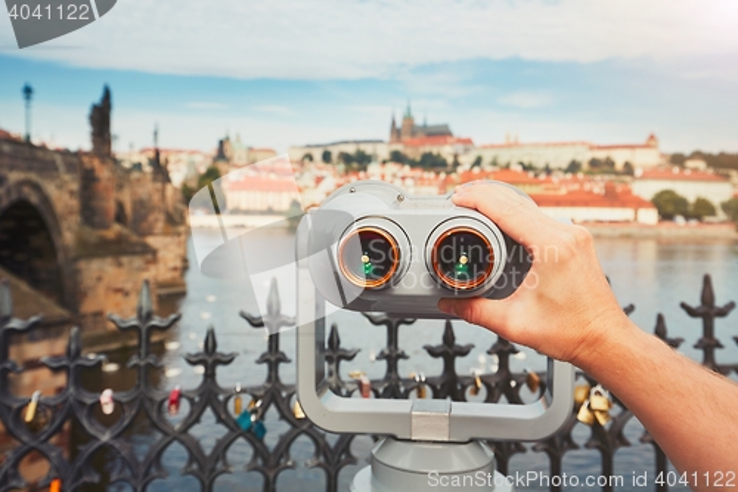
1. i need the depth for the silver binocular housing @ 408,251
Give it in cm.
104.9 centimeters
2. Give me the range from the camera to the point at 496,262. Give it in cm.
103.2 centimeters
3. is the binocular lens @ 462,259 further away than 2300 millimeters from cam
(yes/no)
no
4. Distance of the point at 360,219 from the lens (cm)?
105.9 centimeters
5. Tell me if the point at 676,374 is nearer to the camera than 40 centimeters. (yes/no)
no
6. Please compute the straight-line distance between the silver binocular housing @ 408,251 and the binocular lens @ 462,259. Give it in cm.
5.4 centimeters
